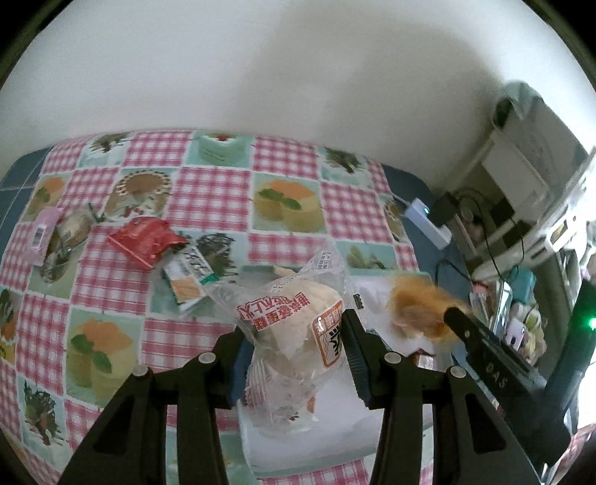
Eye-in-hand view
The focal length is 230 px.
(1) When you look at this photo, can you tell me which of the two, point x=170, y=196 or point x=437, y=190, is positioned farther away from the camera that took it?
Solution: That's point x=437, y=190.
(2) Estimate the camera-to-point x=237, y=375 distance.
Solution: Its depth is about 73 mm.
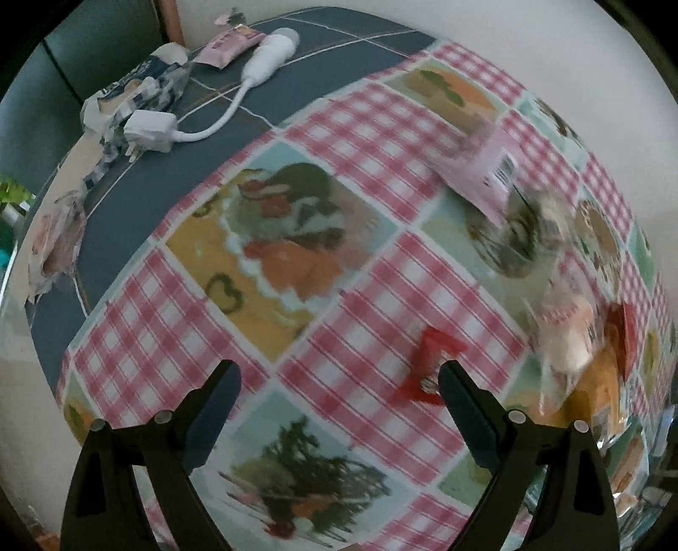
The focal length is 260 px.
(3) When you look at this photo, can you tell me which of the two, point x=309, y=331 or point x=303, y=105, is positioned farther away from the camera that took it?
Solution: That's point x=303, y=105.
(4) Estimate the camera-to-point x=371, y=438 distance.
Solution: Its depth is about 132 mm.
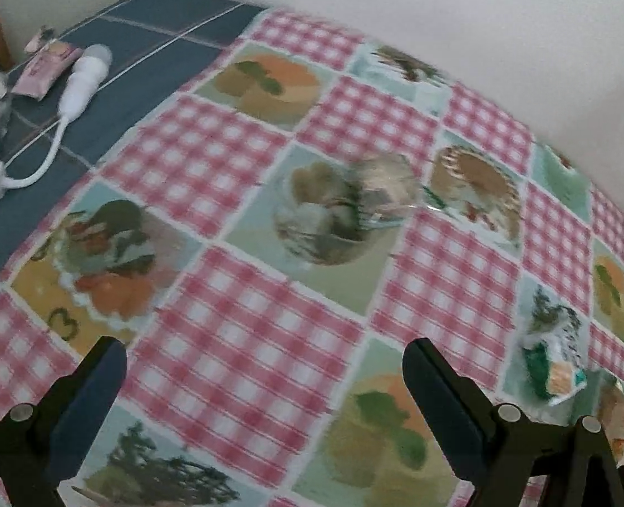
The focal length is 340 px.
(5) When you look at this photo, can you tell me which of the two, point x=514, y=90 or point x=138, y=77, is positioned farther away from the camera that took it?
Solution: That's point x=514, y=90.
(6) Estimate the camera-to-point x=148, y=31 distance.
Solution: Its depth is about 351 mm.
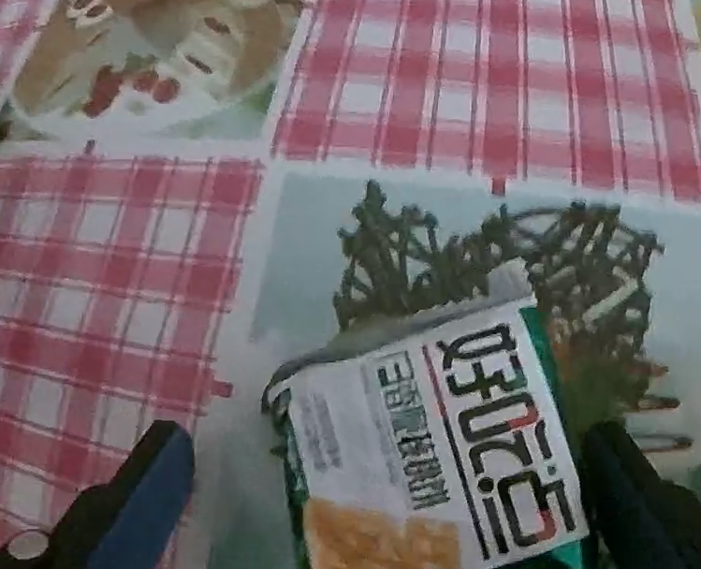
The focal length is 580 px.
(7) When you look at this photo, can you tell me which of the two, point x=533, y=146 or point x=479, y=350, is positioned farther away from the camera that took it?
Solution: That's point x=533, y=146.
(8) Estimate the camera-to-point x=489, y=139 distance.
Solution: Its depth is about 144 mm.
